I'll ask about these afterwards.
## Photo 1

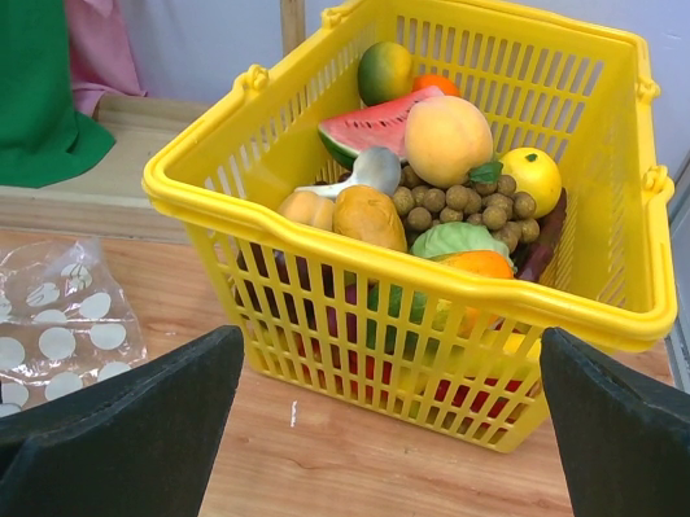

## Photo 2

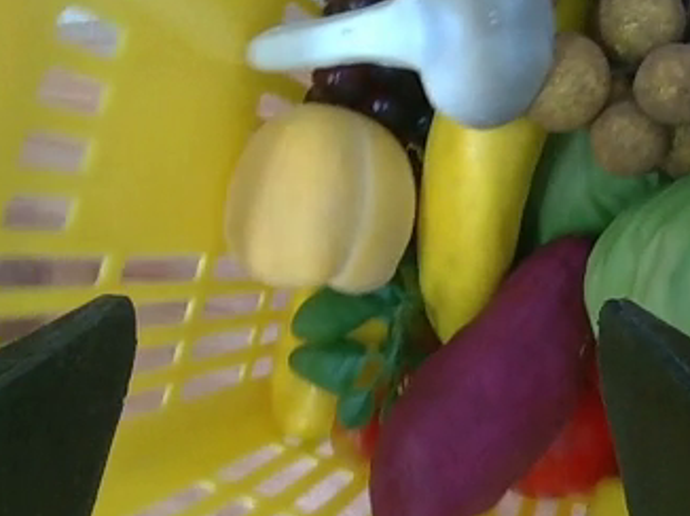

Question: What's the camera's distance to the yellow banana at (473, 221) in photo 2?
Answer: 26.5 centimeters

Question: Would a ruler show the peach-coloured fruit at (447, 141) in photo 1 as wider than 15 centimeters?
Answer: No

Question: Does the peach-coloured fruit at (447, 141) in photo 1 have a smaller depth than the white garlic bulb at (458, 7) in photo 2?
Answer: No

